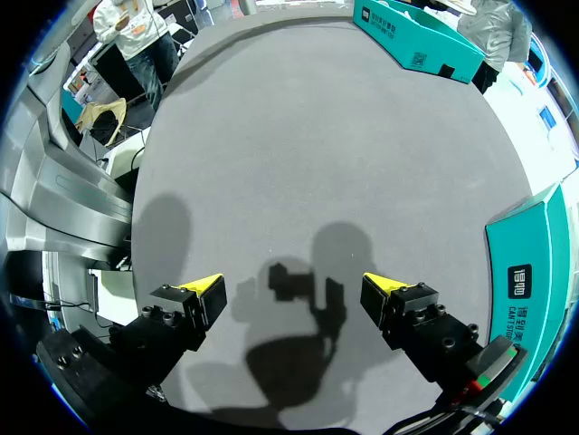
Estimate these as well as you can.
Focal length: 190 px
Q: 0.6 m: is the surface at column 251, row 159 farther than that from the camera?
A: No
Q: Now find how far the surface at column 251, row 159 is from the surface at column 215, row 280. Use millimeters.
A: 206 mm
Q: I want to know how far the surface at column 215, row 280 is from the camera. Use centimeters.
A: 9.8 cm
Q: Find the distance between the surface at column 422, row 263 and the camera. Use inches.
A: 8.2 in
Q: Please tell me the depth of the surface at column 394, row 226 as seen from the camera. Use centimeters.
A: 22.6 cm
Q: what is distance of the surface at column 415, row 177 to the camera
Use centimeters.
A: 24.2 cm
